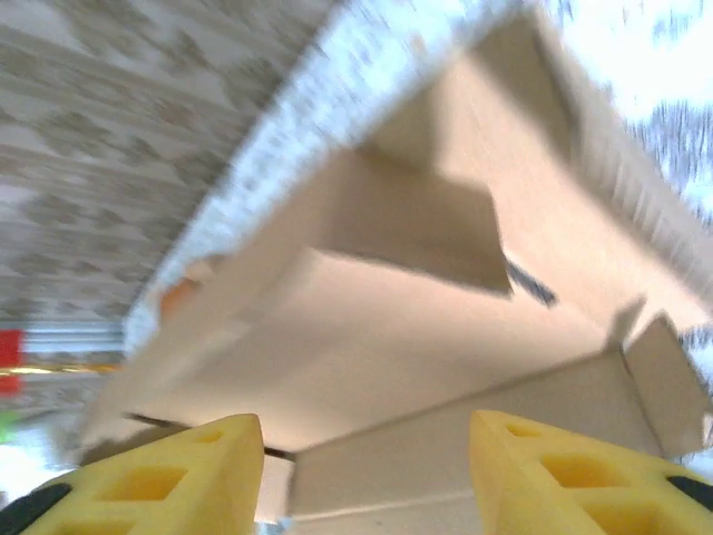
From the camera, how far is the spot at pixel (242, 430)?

8.2 cm

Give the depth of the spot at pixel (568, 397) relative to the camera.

20.7 cm

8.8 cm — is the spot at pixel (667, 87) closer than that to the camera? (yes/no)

no

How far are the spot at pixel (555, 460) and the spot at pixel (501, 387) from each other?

17.1 cm

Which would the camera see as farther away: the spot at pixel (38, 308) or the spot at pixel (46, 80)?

the spot at pixel (38, 308)

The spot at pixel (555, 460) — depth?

7.1 cm

